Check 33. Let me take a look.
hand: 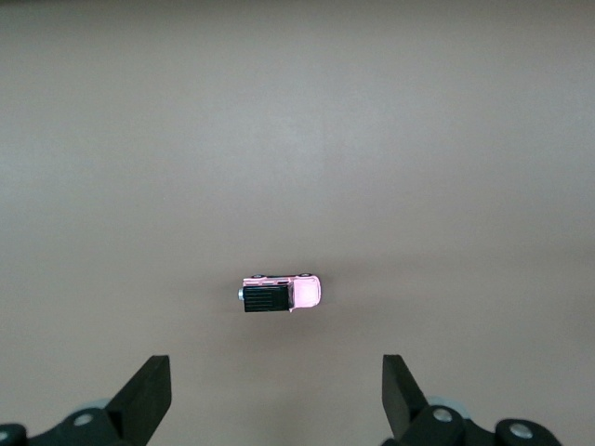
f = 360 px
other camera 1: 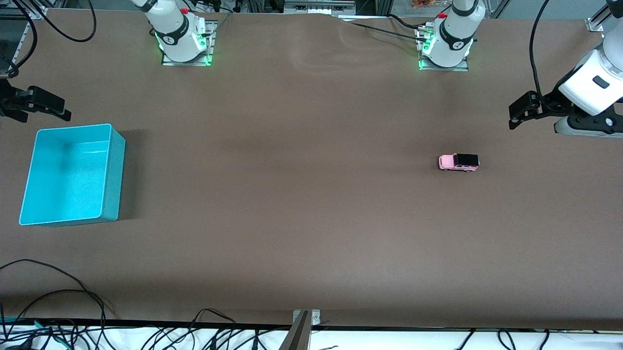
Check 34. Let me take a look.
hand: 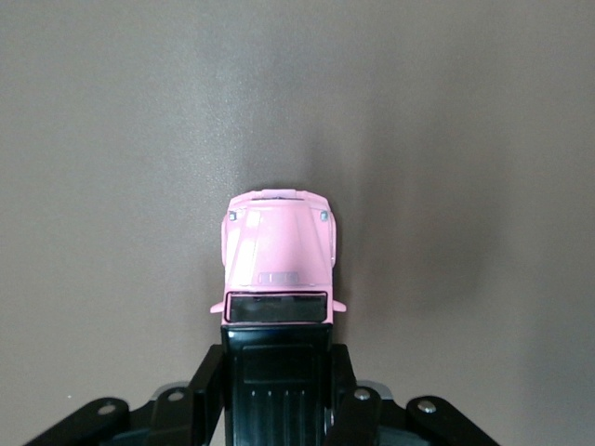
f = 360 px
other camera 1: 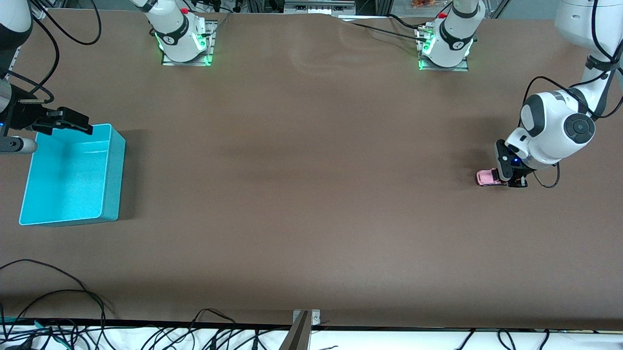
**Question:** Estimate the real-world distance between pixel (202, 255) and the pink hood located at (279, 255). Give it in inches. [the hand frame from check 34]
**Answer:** 2.1

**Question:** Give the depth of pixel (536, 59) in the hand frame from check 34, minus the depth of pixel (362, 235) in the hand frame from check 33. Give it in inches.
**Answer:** -16.8

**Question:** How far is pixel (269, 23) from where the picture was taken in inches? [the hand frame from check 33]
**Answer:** 22.1

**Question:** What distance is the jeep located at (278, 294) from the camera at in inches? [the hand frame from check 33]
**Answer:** 22.0

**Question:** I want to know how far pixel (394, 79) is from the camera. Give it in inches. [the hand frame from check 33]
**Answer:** 22.4

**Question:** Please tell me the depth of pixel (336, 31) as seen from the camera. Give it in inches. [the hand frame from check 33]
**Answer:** 22.1

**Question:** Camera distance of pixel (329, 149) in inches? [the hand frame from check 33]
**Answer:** 22.9

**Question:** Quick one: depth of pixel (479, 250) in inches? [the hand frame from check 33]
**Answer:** 23.5

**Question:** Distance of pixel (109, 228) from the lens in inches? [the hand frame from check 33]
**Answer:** 23.7

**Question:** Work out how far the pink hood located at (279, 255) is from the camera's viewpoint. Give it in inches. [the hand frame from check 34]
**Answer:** 5.9

